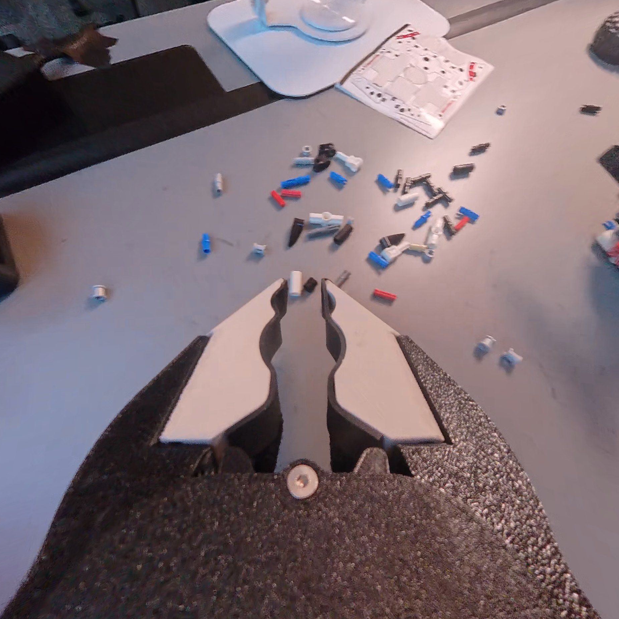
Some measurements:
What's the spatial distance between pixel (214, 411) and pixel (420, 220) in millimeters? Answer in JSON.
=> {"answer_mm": 196}
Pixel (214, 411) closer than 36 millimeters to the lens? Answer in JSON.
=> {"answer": false}
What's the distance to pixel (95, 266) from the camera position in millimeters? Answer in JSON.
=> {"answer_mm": 186}
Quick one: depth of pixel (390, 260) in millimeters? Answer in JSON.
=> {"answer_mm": 189}
